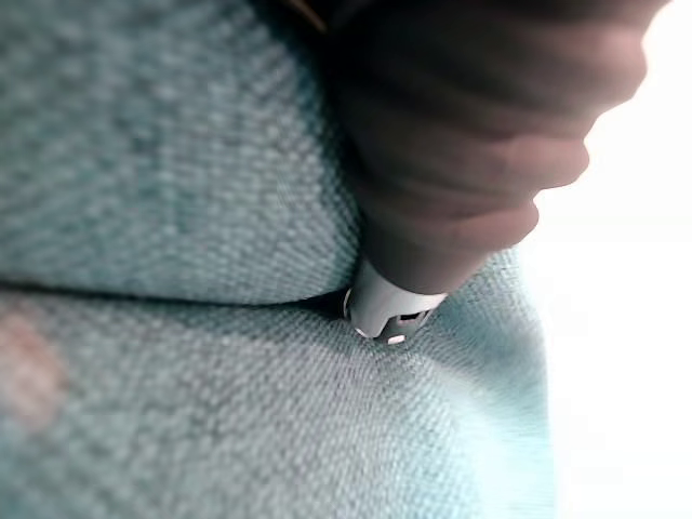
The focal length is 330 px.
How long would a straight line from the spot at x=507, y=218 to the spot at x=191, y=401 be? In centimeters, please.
Around 7.0 centimeters.
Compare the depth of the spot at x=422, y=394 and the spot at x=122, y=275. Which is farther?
The spot at x=422, y=394.
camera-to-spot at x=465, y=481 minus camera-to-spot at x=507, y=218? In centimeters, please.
Around 2.7 centimeters.
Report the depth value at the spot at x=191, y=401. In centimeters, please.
Around 6.1 centimeters.
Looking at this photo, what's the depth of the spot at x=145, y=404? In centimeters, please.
Around 5.6 centimeters.
